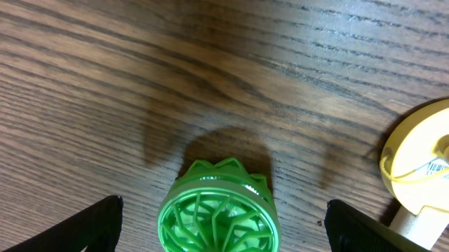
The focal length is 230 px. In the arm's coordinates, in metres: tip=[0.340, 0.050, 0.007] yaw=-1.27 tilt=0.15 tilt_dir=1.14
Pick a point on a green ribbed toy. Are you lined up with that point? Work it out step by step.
Green ribbed toy: pixel (217, 218)
Going straight down, the gripper lands at: (223, 207)
Offset right in the image ≈ -0.002 m
Offset up in the image ≈ 0.002 m
Image right, in the arm's axes = (cos(yaw), sin(yaw)) = (cos(-1.27), sin(-1.27)) = (0.296, -0.955)
Image up, in the arm's axes = (-sin(yaw), cos(yaw)) = (0.955, 0.296)
Move = offset right × image right + offset up × image up = -0.002 × (0.296, -0.955) + 0.002 × (0.955, 0.296) = (0.001, 0.003) m
New position = tip + move = (0.340, 0.050) + (0.001, 0.003) = (0.341, 0.053) m
Distance to move = √(0.001² + 0.003²) = 0.003 m
Lined up (within 0.02 m)? 0.003 < 0.02, so yes
